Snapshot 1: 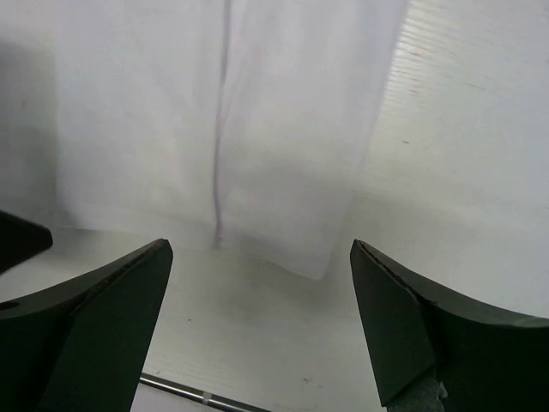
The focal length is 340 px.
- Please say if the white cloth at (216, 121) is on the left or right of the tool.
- left
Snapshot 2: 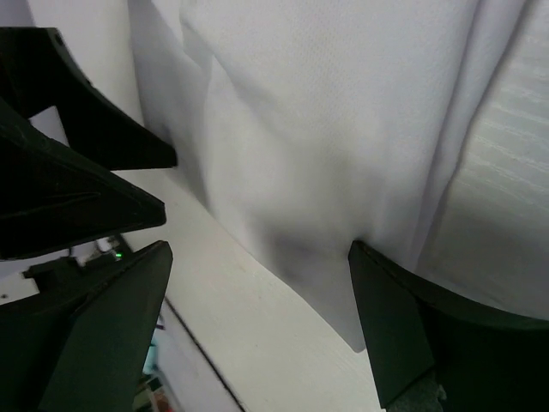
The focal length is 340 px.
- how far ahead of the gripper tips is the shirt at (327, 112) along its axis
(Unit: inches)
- 1.5in
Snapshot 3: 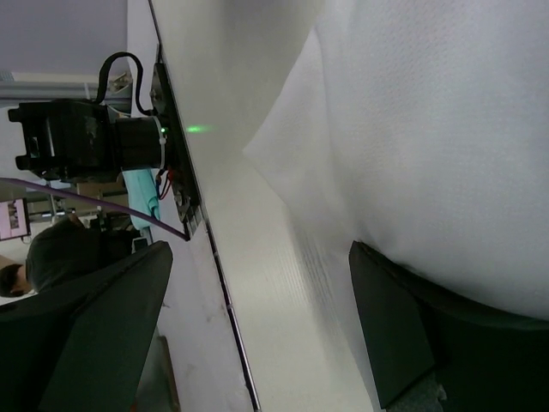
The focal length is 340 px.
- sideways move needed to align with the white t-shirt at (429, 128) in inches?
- right by 2.3in
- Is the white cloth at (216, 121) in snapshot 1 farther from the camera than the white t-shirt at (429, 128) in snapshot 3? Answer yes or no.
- yes
